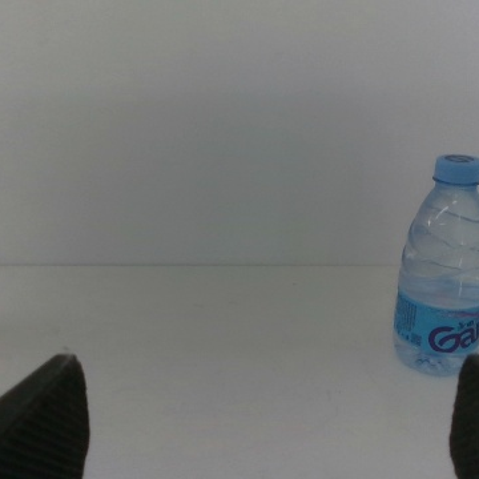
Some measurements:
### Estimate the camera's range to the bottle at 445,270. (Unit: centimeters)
Roughly 43.7 cm.

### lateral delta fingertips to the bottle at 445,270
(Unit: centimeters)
14.1 cm right, approximately.

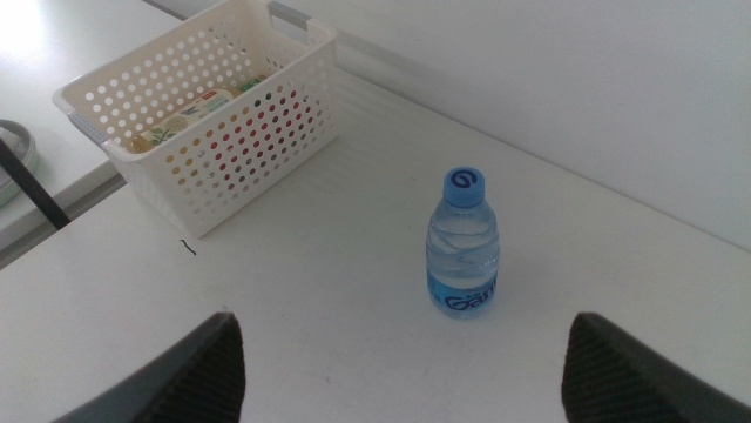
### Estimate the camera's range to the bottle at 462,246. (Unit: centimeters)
Roughly 43.7 cm.

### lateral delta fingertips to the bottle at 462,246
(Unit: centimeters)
6.4 cm right, approximately.

